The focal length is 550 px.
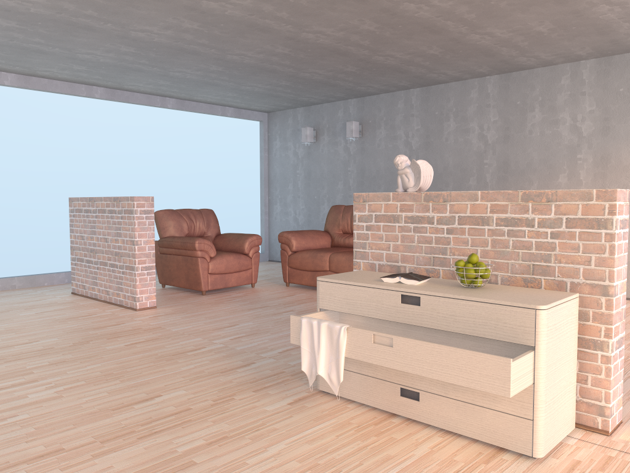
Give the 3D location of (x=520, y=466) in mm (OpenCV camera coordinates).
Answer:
(781, 875, 2077)

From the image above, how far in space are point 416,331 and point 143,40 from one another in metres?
3.83

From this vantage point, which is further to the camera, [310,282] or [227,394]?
[310,282]

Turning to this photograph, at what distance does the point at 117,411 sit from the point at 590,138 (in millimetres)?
5264

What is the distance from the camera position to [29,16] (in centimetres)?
432

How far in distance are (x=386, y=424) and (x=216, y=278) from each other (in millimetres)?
3774

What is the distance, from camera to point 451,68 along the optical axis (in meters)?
6.05

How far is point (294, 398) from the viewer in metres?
2.80

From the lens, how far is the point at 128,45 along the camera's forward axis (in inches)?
201

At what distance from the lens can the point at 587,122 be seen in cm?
572

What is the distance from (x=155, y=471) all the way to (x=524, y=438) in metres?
1.42

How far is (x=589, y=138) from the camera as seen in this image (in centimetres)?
572

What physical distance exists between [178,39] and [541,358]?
13.8 feet

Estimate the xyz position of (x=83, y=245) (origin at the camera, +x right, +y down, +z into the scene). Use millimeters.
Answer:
(-2429, 94, 5736)

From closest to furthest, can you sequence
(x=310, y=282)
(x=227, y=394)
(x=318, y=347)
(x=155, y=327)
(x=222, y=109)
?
1. (x=318, y=347)
2. (x=227, y=394)
3. (x=155, y=327)
4. (x=310, y=282)
5. (x=222, y=109)

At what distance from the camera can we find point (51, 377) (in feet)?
10.3

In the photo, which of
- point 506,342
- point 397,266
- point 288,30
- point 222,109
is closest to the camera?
point 506,342

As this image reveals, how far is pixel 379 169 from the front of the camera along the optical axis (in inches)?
298

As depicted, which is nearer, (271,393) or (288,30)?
(271,393)

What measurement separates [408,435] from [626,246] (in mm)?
1275

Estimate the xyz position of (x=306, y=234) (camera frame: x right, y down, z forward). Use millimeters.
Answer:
(-107, -18, 6542)

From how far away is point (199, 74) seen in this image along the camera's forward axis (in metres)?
6.31

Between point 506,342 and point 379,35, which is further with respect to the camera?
point 379,35
